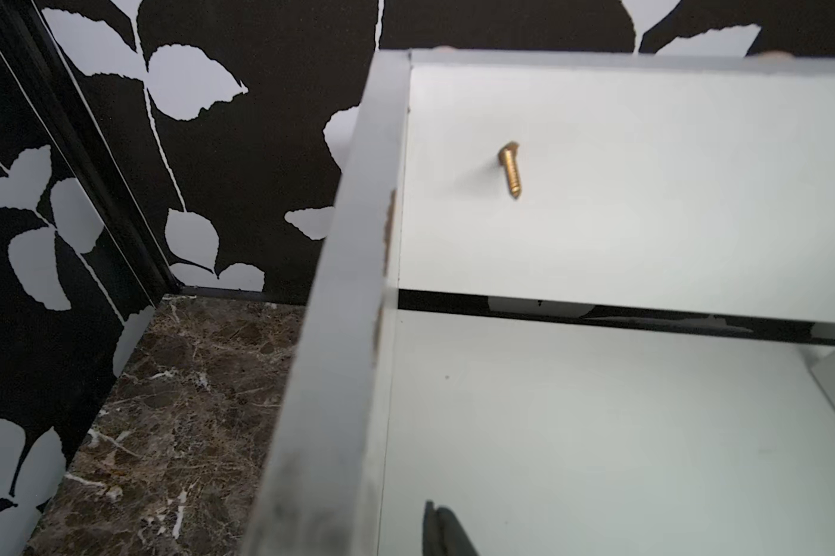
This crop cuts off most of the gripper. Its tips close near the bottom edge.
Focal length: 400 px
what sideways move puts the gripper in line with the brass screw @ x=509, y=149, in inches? 1.6 in right
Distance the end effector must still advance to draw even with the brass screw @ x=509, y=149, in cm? around 5.9 cm
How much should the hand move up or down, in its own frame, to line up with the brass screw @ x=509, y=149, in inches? 2.8 in up
